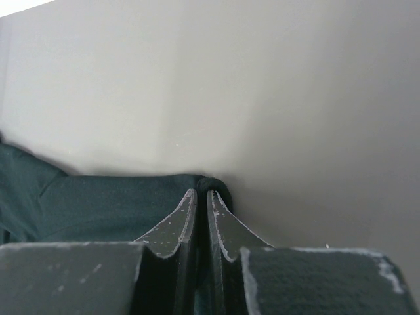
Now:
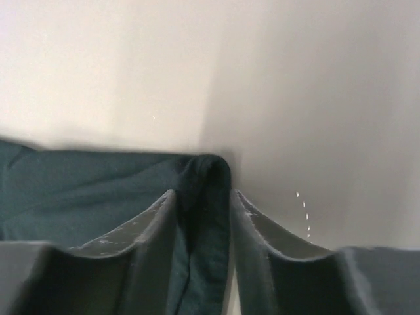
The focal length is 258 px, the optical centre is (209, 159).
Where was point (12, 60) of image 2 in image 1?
[61, 86]
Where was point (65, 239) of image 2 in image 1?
hidden
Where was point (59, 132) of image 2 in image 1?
[92, 155]
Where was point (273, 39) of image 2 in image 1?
[301, 67]
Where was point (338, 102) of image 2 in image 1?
[376, 142]
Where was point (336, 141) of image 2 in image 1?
[373, 189]
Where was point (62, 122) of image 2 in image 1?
[95, 145]
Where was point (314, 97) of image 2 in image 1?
[347, 135]
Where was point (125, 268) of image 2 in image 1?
on the gripper
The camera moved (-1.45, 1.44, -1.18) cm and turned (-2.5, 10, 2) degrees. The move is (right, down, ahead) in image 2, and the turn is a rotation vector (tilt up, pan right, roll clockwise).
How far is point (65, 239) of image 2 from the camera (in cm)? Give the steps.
In image 1: hidden, so can't triangulate
Estimated depth ≈ 19.5 cm
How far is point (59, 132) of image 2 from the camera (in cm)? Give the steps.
In image 1: (92, 155)
Lens distortion: small
With the camera's turn undone = (92, 155) rotated by (2.5, -10, -2) degrees = (32, 148)
Shift in x = 32 - 59 = -27 px
Pixels from centre = 32 - 209 = -177 px
Depth = (focal length · move right - pixels from centre · move ahead) / shift = (258 · (-1.45) - (-177) · (-1.18)) / (-27) = (-374.1 - 208.86) / (-27) = -582.96 / (-27) = 21.6 cm
